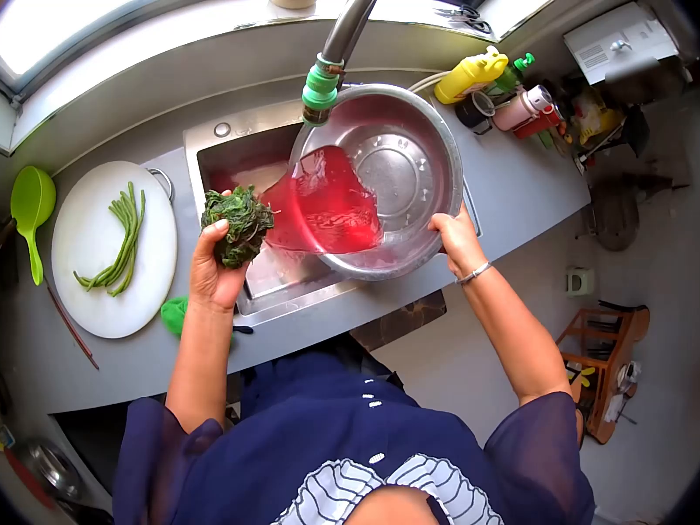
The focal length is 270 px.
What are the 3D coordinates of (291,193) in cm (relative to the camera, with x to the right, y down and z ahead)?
(-12.3, -14.4, 54.4)

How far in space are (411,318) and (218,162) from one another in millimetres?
1278

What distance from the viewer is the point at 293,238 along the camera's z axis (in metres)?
0.561

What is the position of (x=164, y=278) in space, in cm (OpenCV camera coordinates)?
(-36.0, 3.2, 43.4)

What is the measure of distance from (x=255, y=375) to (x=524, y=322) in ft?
1.516

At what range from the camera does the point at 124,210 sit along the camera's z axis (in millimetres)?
391

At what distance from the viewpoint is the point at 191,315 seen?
293mm

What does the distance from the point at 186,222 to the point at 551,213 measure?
3.671ft

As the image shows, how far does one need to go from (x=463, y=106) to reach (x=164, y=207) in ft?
2.602

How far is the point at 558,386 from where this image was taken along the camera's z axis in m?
0.240

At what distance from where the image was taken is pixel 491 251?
0.690 metres

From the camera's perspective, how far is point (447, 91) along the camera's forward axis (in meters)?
0.592

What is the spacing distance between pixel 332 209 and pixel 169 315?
39.3 cm

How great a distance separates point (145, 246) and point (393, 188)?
50.9 cm

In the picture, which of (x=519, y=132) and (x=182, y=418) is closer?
(x=182, y=418)

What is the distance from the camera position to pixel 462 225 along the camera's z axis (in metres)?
0.355

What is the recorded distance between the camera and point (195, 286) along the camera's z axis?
29.4 centimetres

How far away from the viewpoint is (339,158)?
550 mm

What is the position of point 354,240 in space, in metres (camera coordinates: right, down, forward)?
(0.010, -0.044, 0.544)
